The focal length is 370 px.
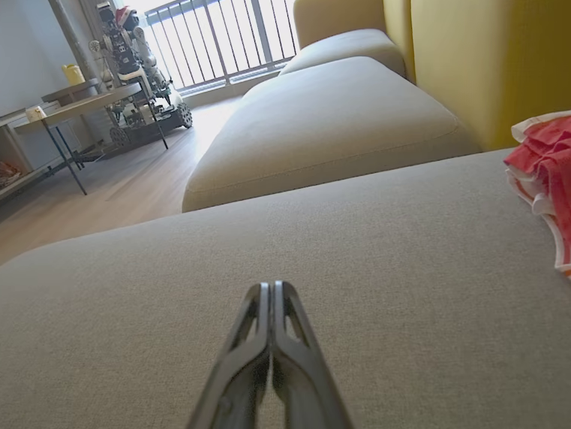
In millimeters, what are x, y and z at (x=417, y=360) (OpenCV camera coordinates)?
(77, 85, 210)

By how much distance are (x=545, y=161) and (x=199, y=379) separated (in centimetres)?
27.3

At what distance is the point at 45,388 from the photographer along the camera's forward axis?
26.1cm

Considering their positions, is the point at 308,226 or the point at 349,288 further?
the point at 308,226

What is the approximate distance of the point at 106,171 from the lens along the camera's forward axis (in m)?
2.60

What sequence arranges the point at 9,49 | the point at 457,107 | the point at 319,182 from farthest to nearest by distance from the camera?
1. the point at 9,49
2. the point at 457,107
3. the point at 319,182

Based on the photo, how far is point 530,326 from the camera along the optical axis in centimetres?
21.2

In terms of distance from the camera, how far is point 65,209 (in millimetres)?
2061

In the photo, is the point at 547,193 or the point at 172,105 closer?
the point at 547,193

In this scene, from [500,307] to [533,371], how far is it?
0.151 feet

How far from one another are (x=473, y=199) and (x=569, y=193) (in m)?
0.10

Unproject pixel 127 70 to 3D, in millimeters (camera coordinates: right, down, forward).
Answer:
(-1214, -1098, 2909)

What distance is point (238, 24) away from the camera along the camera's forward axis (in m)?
3.94

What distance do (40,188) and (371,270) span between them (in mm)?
3075

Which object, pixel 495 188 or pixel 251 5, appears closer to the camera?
pixel 495 188

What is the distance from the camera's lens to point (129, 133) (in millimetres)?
2983

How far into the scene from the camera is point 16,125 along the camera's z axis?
233.7 cm

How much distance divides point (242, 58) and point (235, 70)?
0.469ft

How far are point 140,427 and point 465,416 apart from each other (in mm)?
190

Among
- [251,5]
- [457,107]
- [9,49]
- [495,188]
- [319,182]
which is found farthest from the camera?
[251,5]

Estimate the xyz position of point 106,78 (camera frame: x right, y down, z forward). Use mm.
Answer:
(-1390, -1048, 2921)

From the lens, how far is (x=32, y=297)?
40.0cm

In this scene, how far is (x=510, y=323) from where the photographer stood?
217 mm
